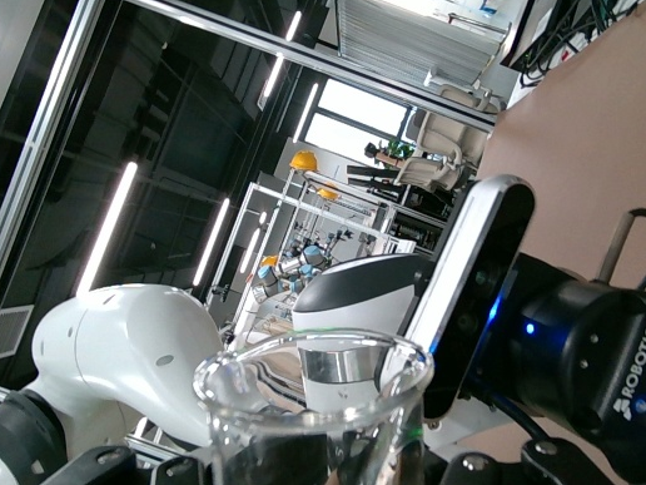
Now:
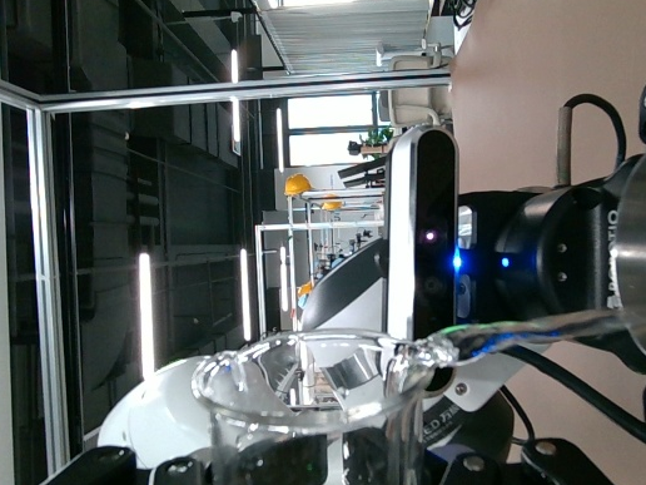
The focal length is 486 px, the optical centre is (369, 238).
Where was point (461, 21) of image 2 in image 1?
[527, 81]
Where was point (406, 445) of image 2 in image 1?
moved
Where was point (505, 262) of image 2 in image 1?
[529, 328]
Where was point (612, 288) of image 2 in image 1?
[625, 393]
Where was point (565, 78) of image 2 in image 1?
[608, 176]
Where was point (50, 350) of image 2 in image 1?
[9, 216]
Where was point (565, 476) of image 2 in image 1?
on the gripper
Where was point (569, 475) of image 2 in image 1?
on the gripper
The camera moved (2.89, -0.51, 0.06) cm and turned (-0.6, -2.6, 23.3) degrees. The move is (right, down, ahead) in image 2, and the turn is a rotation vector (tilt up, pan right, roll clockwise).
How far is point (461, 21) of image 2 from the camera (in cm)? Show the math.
Same point in image 1: (527, 81)
Lens distortion: small
With the camera's turn undone = (527, 81) rotated by (0.6, 2.6, -23.3) degrees = (474, 18)
Shift in x = 474 − 461 = 13 px
Pixels from centre = 474 − 369 = 105 px
Depth = (focal length × move right − pixels from centre × move ahead) ÷ shift = (486 × 2.89 − 105 × 0.06) ÷ 13 = (1404.54 − 6.3) ÷ 13 = 1398.24 ÷ 13 = 107.6 cm
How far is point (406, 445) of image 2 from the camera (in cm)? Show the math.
Same point in image 1: it moved, so can't triangulate
Depth ≈ 10.7 cm
